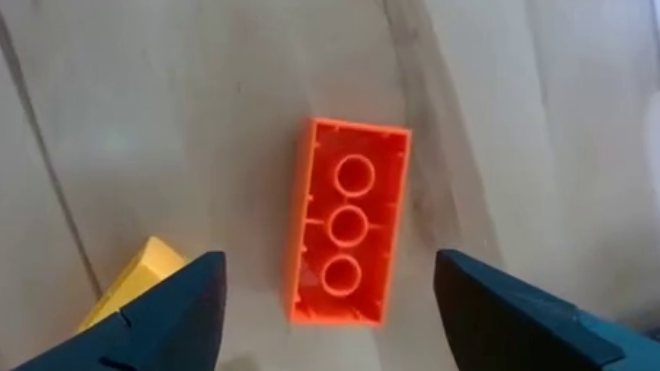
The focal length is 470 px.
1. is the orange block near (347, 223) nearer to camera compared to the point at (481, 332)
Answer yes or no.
No.
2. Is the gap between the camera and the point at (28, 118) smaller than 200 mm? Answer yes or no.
Yes.
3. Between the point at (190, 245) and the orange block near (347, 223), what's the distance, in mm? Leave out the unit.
54
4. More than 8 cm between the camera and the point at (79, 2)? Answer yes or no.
Yes.
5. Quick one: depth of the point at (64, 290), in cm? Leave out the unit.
14.8
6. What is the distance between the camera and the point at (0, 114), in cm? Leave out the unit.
13.8
